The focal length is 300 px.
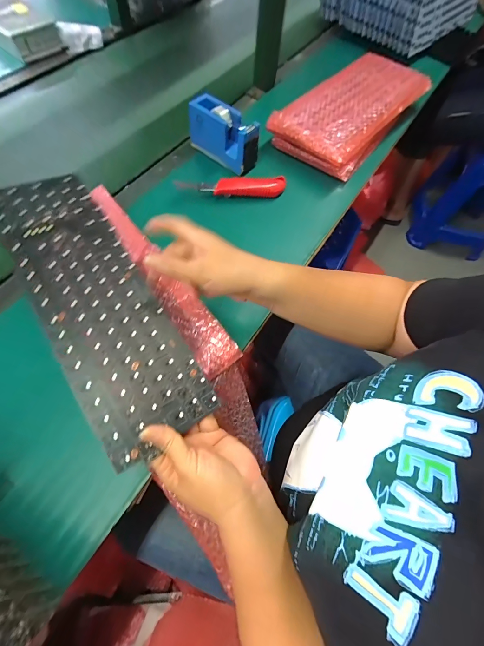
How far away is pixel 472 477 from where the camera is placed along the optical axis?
18.3cm

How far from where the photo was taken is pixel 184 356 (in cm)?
33.2

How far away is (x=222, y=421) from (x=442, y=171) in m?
1.591

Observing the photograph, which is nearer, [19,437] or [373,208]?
[19,437]

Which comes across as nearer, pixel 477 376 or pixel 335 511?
pixel 477 376

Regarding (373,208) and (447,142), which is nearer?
(447,142)

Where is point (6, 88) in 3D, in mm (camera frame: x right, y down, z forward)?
(-530, -528, 670)

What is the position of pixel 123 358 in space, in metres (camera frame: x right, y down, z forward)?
(-0.124, 0.037, 0.312)

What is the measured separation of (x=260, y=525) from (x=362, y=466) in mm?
107

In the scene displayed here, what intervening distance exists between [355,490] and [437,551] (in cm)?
6.0

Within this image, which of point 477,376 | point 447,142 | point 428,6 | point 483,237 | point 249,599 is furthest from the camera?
point 483,237

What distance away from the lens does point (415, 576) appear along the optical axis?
0.179 meters

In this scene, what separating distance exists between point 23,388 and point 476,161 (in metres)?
1.565

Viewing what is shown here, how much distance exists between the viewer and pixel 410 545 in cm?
19.0

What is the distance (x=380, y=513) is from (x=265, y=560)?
118mm

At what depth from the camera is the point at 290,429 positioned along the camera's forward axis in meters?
0.538

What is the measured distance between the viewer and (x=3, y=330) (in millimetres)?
425

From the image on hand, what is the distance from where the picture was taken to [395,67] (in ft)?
2.107

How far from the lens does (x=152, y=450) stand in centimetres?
28.9

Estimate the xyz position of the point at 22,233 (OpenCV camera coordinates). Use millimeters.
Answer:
(-257, -105, 348)

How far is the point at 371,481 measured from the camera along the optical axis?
0.747 ft

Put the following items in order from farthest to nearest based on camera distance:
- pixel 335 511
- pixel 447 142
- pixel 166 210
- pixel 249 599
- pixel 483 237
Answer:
pixel 483 237 > pixel 447 142 > pixel 166 210 > pixel 249 599 > pixel 335 511

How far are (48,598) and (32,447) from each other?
0.583 ft
